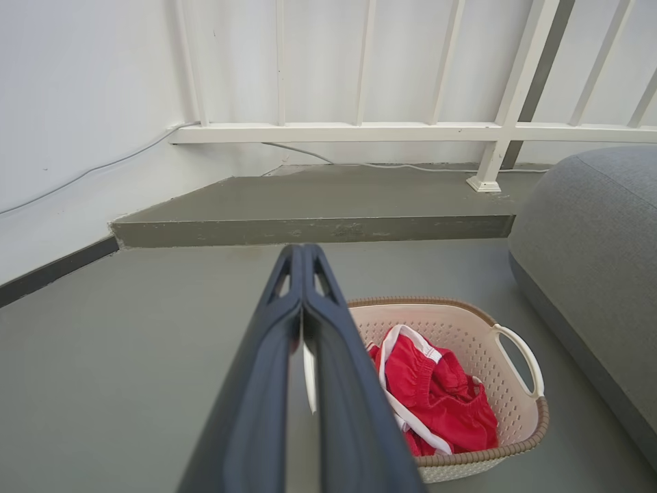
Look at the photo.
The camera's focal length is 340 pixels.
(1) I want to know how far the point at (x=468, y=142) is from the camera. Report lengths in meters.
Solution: 1.132 meters
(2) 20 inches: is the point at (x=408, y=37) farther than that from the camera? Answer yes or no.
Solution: yes
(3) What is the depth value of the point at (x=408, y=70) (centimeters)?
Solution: 102.1 centimeters
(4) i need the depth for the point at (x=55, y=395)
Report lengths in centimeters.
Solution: 50.0 centimeters
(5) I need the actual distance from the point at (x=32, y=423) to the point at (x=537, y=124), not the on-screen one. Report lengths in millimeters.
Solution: 1288 millimeters
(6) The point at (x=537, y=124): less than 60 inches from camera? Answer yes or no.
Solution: yes
